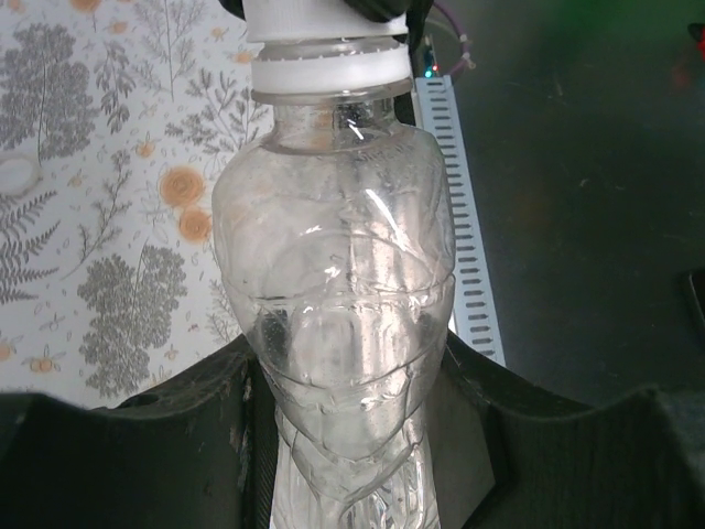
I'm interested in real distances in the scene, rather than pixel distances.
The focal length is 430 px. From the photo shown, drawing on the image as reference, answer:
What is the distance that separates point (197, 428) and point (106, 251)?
368 mm

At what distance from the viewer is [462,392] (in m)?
0.084

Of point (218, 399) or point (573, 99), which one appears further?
point (573, 99)

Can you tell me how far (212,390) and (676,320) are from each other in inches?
18.99

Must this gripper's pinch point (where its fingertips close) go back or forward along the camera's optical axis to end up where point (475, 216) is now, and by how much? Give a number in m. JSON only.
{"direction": "forward", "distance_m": 0.275}

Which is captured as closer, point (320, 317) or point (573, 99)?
point (320, 317)

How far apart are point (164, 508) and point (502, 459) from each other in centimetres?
4.9

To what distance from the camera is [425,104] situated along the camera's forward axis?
454 mm

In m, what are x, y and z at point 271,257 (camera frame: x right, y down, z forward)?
(-0.014, -0.002, 0.081)

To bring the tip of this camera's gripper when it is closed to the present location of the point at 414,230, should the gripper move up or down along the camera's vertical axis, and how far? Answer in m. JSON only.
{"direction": "up", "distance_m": 0.025}

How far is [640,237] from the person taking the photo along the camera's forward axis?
1.432 feet

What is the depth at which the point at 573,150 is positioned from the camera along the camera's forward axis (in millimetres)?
457

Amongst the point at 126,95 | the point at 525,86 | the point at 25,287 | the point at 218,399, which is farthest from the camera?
the point at 525,86

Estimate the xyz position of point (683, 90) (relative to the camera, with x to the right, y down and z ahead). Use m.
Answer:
(0.388, -0.202, 0.495)

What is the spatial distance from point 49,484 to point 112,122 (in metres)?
0.450

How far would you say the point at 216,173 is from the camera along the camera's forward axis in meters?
0.409

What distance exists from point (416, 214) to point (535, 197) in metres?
0.400

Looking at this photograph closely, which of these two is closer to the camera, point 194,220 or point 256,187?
point 256,187

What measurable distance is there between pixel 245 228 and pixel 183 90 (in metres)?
0.410

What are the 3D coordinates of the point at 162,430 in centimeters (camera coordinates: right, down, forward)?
(-2.3, 2.0, 5.3)

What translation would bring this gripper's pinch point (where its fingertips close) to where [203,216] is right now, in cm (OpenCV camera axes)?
(-13.5, -6.4, 24.6)

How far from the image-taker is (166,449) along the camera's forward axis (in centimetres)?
5.4

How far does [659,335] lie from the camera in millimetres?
410

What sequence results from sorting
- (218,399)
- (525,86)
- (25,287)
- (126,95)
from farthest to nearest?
1. (525,86)
2. (126,95)
3. (25,287)
4. (218,399)

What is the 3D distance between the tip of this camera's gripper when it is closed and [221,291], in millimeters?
255

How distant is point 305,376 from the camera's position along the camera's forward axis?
82mm

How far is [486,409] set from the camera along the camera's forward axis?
7.0cm
